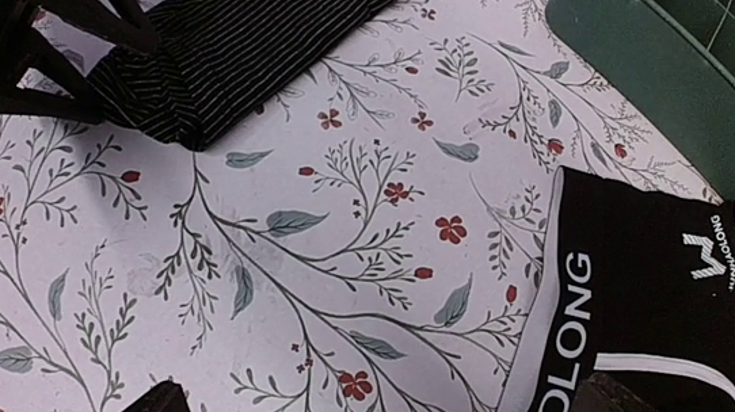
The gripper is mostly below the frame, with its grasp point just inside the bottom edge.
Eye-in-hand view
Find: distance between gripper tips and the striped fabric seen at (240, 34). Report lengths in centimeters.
24
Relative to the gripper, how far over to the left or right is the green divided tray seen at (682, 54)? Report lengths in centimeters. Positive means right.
19
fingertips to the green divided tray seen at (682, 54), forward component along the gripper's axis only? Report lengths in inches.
7
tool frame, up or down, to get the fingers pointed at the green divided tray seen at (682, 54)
up
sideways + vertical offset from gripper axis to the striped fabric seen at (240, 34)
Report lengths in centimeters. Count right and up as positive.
-8, 5
